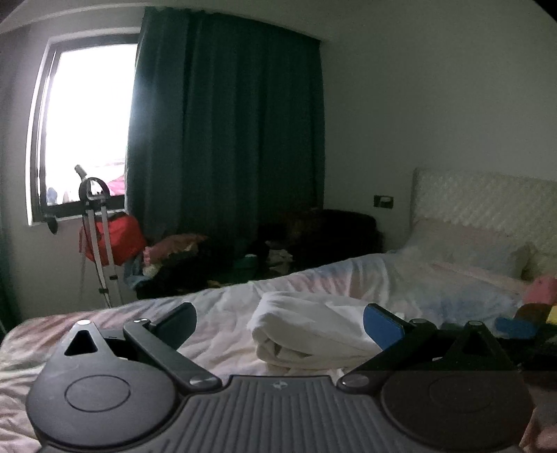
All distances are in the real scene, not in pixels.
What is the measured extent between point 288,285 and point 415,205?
1034 mm

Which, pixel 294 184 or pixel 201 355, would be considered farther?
pixel 294 184

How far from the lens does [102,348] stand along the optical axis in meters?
0.064

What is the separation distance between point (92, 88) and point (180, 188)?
1.118 meters

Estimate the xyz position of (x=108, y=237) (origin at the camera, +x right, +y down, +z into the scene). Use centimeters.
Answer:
(-95.3, -2.5, 118.4)

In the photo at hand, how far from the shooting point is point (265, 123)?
6.131 feet

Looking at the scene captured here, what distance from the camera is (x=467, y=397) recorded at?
0.043 m

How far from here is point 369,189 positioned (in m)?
1.848

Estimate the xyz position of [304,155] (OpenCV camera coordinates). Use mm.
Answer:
(176, -725, 2104)

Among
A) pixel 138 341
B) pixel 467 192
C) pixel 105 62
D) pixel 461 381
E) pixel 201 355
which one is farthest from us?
pixel 105 62

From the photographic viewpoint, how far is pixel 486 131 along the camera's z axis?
1001 millimetres

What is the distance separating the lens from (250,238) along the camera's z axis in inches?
76.19

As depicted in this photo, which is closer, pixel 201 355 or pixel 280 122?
pixel 201 355

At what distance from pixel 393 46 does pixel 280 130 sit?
1.141 metres

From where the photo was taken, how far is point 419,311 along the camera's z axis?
2.250ft

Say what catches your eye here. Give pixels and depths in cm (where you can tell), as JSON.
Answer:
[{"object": "quilted white headboard", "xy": [487, 198], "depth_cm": 95.4}, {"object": "pillow", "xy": [463, 248], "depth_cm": 99.2}, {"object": "rumpled bed", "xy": [347, 279], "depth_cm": 92.8}, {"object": "white garment", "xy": [306, 331], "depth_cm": 49.3}, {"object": "bright window", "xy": [90, 122]}, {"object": "red bag", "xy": [114, 241], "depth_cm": 121.5}]

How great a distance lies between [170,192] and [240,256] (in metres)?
0.663

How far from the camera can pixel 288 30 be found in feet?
5.800
